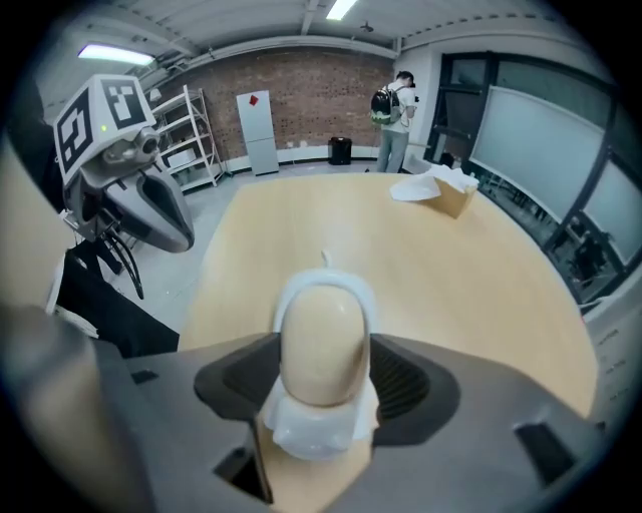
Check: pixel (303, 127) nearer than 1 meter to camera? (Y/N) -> N
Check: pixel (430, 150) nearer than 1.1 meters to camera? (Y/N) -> N
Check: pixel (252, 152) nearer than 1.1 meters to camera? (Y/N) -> N
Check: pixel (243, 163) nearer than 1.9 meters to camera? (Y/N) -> N
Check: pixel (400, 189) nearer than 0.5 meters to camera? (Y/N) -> Y
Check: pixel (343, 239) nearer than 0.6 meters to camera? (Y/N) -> Y
